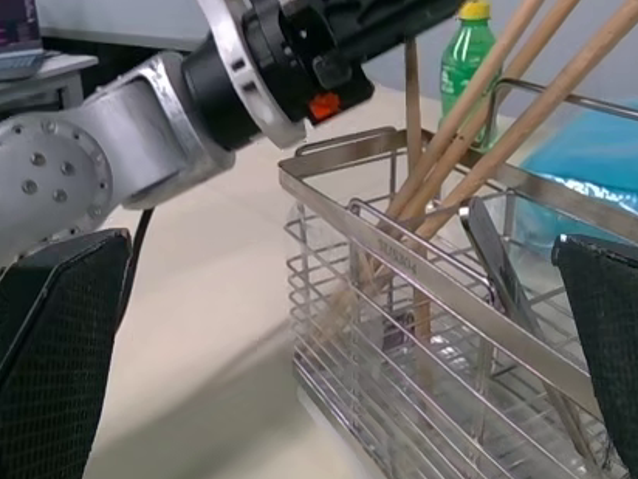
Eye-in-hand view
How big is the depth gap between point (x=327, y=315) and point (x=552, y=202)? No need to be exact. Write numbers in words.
Two inches

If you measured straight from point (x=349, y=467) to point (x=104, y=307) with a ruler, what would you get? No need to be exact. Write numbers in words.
Ten inches

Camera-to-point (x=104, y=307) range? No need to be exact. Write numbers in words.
Three inches

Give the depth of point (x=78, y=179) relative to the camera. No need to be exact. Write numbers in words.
Nine inches

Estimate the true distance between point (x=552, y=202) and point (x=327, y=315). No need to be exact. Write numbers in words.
Four inches

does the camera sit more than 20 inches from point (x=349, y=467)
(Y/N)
N

